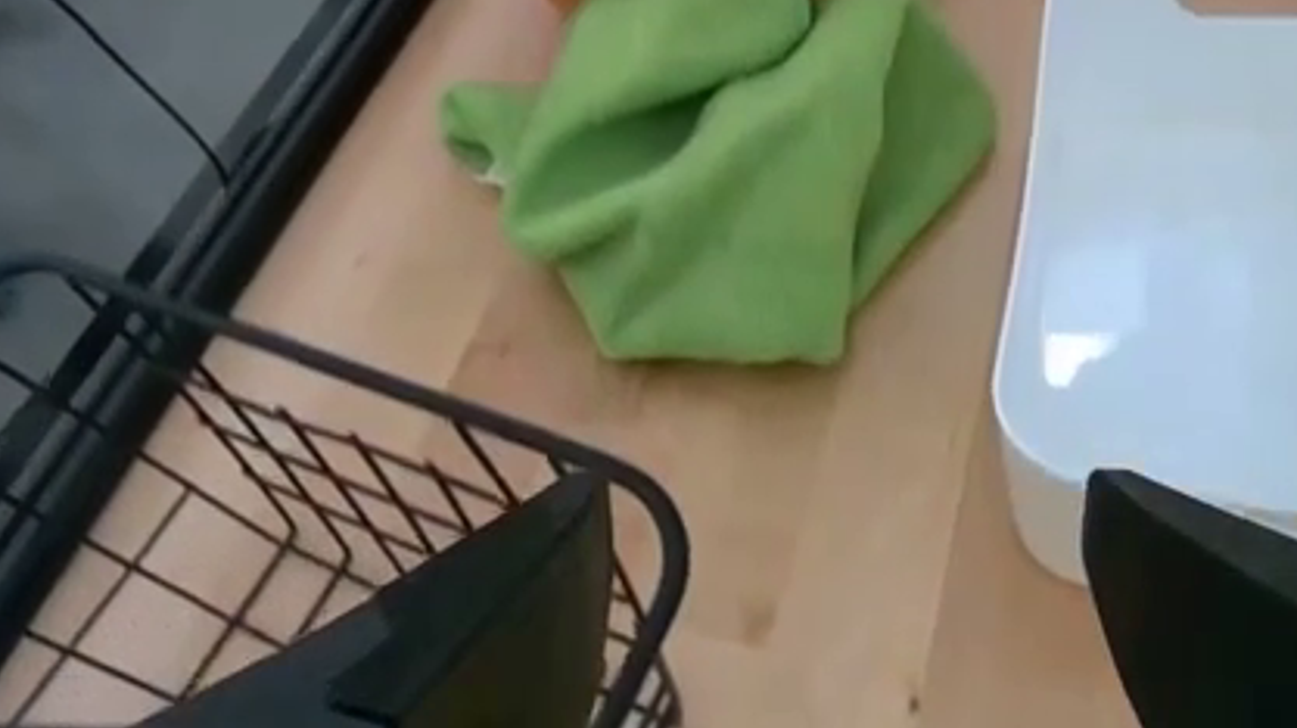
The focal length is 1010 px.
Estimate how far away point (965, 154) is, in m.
0.38
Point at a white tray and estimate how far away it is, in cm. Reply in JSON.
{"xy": [1283, 318], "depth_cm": 32.7}
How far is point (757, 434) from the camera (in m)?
0.34
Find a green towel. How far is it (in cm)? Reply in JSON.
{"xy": [751, 135], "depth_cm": 33.3}
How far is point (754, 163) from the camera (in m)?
0.33
